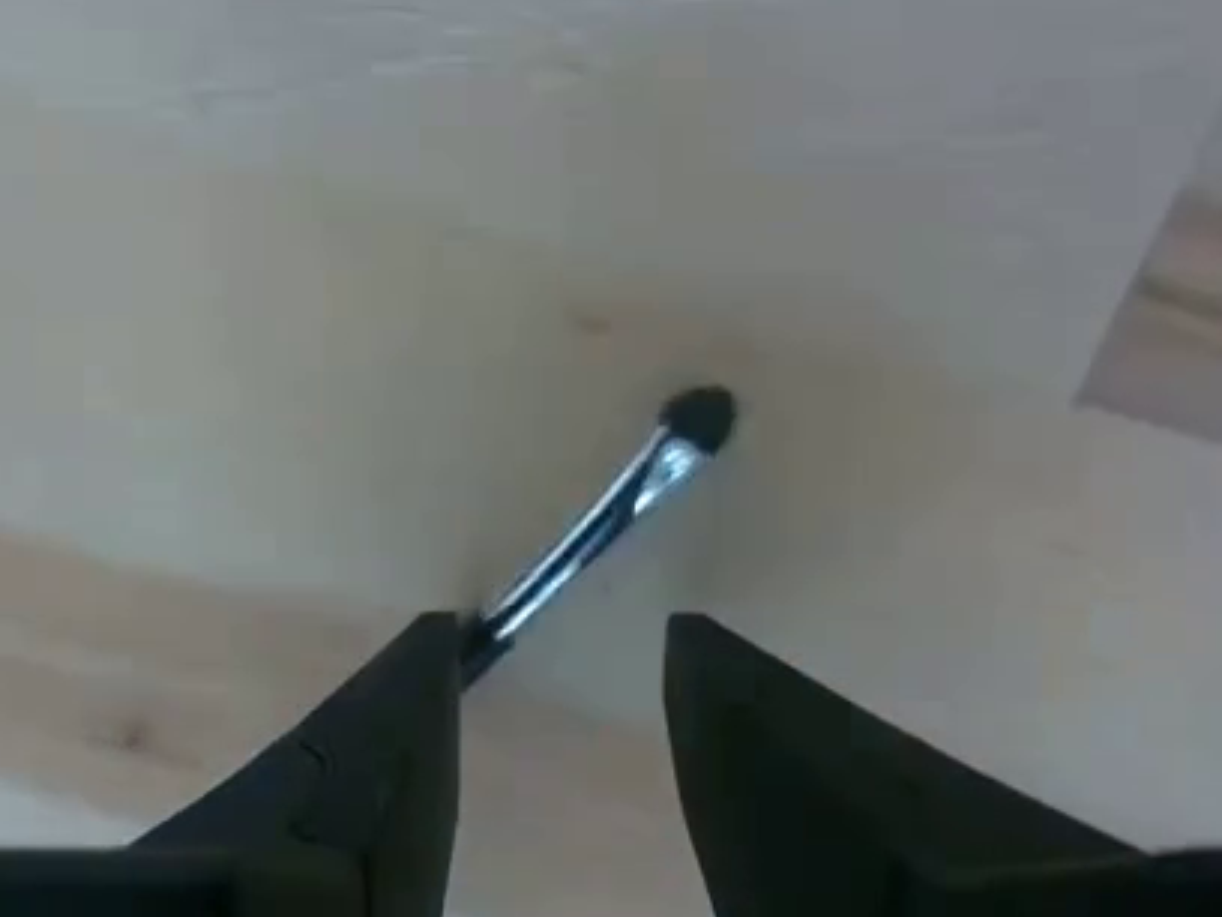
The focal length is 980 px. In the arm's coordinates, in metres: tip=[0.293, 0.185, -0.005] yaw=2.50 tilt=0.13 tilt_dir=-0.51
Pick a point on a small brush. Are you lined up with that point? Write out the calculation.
Small brush: pixel (633, 504)
Where the gripper would land: (566, 620)
Gap right in the picture ≈ 0.006 m
Gap up in the picture ≈ 0.015 m
Picture right, in the arm's axes = (cos(yaw), sin(yaw)) = (cos(2.50), sin(2.50)) = (-0.801, 0.598)
Picture up, in the arm's axes = (-sin(yaw), cos(yaw)) = (-0.598, -0.801)
Move = gap right * picture right + gap up * picture up = 0.006 * (-0.801, 0.598) + 0.015 * (-0.598, -0.801) = (-0.014, -0.008) m
Target = tip + move = (0.293, 0.185) + (-0.014, -0.008) = (0.279, 0.177) m
Distance to move = sqrt((-0.014)^2 + (-0.008)^2) = 0.016 m
Lined up (within 0.02 m)? 0.016 < 0.02, so yes
